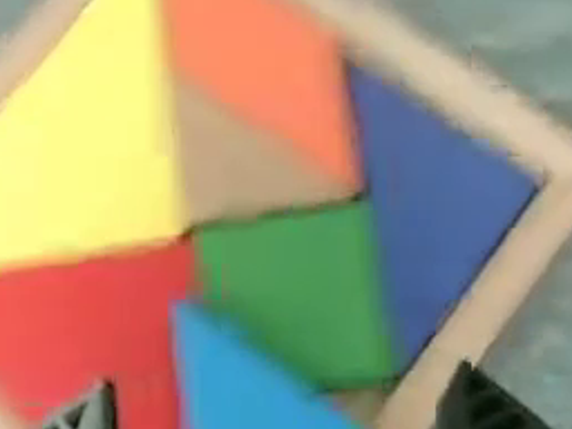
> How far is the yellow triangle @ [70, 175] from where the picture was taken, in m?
0.208 meters
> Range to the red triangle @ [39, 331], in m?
0.204 meters
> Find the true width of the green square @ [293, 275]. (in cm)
3.1 centimeters
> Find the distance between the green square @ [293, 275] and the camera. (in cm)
20.1 centimeters
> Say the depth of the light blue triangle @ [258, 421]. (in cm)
19.0 centimeters
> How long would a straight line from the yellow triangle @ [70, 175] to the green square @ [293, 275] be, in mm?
50 millimeters
